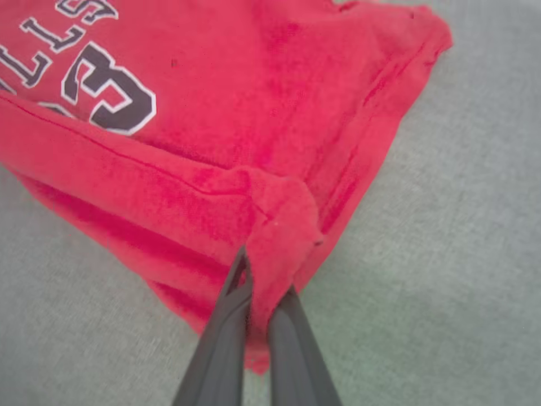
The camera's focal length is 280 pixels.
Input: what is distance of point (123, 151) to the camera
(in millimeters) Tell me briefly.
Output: In this image, the depth of point (123, 151) is roughly 146 millimeters.
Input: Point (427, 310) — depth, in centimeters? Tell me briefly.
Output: In this image, the depth of point (427, 310) is roughly 15.2 centimeters.
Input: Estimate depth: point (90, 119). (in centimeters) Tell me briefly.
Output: Looking through the camera, point (90, 119) is about 17.7 centimeters away.
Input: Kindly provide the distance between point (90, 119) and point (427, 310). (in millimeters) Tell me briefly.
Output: The distance from point (90, 119) to point (427, 310) is 235 millimeters.
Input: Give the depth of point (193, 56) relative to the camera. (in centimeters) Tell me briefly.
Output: From the viewpoint of this photo, point (193, 56) is 19.3 centimeters away.
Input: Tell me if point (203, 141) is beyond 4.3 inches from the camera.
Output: yes
